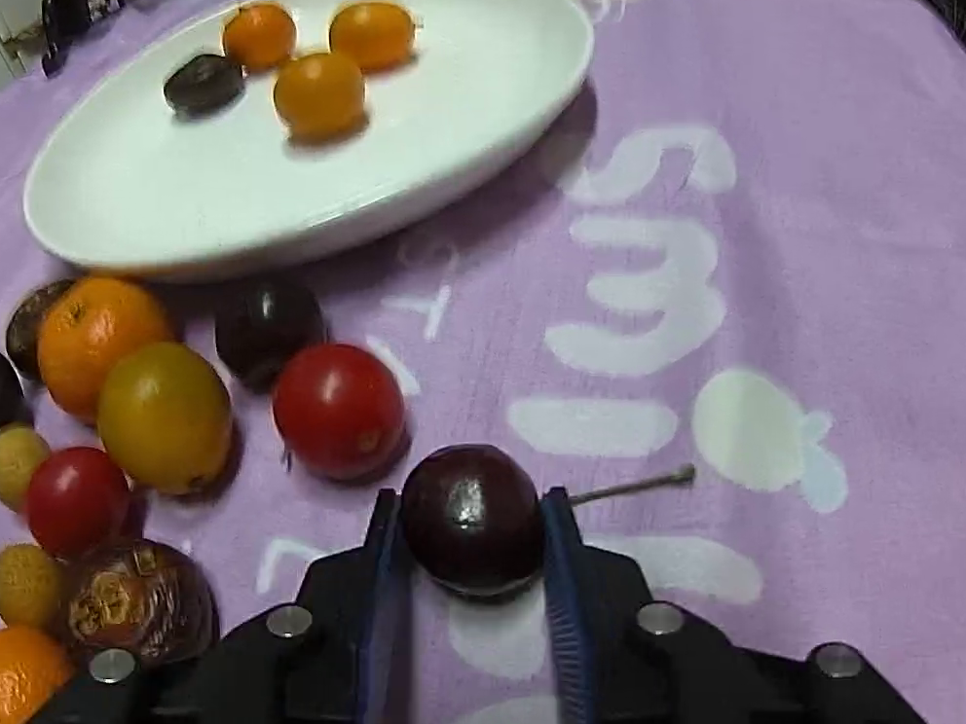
> Is the breadth of the dark round cherry smaller than 2 inches? Return a boolean.
true
> Is the width of the red tomato above 2 inches? Return a boolean.
false
> Let me know the depth of the yellow fruit.
about 4.9 inches
> Depth comparison between the dark round cherry and the white plate: which is farther?
the white plate
